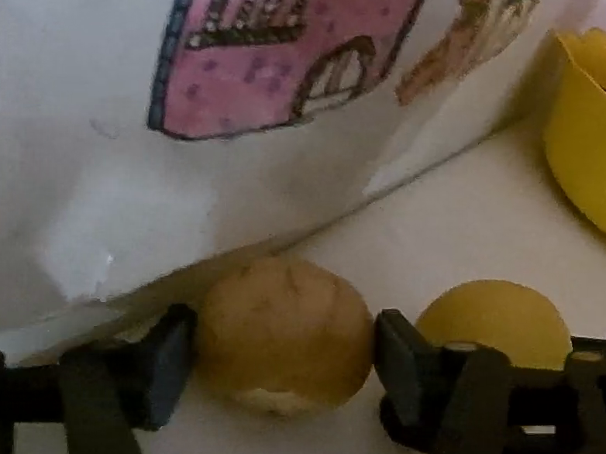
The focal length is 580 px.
If the photo were rotated 180 degrees, which side of the round yellow lemon-like fruit at <510, 318> would the round tan-brown fruit at <286, 331> be on, left or right? Right
In a photo editor, should I drag the round tan-brown fruit at <286, 331> left or right to bring it horizontally closer to the round yellow lemon-like fruit at <510, 318>? Right
